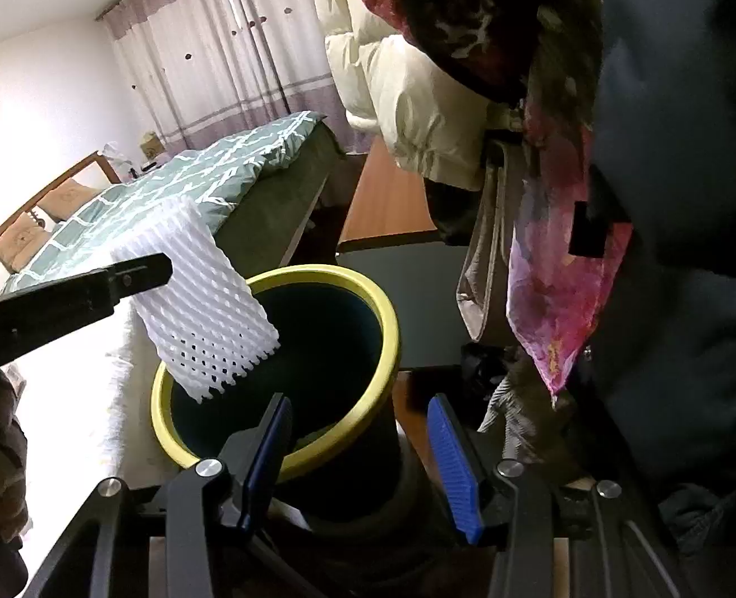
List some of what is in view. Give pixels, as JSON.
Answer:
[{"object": "foam fruit net", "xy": [205, 309]}]

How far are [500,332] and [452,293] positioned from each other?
0.392 meters

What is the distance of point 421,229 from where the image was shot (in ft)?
2.001

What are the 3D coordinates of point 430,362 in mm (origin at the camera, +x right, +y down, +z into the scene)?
(148, 148, 795)

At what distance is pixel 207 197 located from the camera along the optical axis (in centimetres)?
103.3

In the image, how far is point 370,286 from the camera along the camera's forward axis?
314mm

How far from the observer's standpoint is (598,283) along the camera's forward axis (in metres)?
0.151

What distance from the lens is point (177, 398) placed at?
28.9 centimetres

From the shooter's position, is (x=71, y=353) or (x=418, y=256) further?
(x=418, y=256)

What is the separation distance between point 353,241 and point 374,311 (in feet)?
1.175

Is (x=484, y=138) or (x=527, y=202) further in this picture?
(x=484, y=138)

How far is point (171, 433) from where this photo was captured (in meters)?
0.235

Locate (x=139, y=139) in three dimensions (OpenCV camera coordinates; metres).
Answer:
(-2.393, -1.732, 2.776)

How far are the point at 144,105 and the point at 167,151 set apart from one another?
597mm

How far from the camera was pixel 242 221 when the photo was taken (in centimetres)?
109.8

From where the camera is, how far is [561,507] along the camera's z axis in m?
0.061

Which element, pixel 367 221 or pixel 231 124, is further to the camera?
pixel 231 124

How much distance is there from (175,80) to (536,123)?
3572 millimetres
